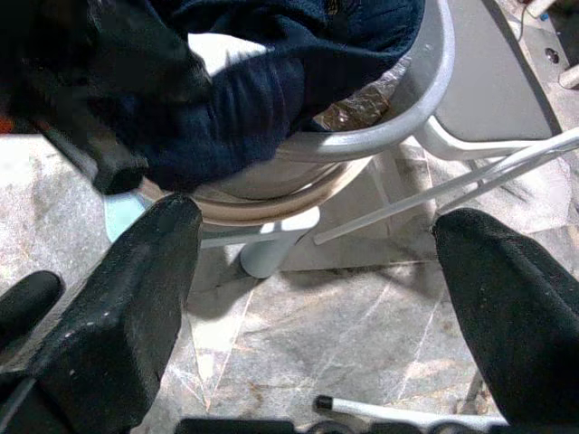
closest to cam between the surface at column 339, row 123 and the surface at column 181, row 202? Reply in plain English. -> The surface at column 181, row 202 is in front.
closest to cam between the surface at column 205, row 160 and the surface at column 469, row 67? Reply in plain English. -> The surface at column 205, row 160 is in front.
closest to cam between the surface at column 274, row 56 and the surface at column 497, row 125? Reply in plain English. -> The surface at column 274, row 56 is in front.
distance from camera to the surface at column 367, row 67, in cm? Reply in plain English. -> Depth: 18.6cm.
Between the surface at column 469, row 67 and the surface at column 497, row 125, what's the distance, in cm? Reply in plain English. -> Just about 10.4cm.
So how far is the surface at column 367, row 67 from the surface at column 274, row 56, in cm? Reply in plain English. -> Just about 5.6cm.
